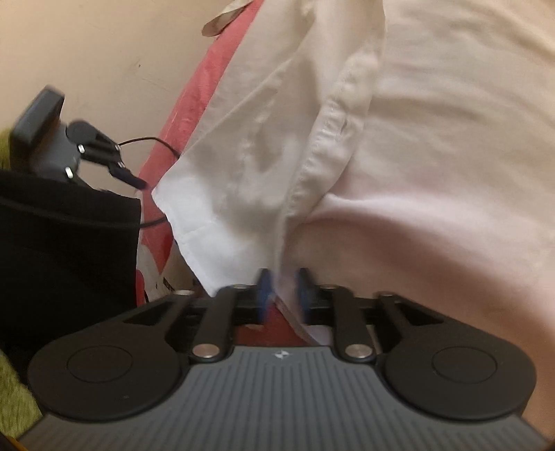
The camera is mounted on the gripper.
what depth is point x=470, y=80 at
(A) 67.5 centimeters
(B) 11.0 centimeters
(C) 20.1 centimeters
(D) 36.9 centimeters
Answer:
B
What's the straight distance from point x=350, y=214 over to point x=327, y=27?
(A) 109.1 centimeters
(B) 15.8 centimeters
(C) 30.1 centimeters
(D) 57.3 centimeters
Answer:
B
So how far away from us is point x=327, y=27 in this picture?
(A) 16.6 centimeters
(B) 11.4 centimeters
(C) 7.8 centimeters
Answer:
A
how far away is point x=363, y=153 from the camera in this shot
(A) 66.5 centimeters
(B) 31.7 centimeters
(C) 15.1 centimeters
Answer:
C
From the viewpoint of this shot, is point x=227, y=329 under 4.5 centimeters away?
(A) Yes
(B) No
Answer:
B
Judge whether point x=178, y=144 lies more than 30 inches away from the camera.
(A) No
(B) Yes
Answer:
A
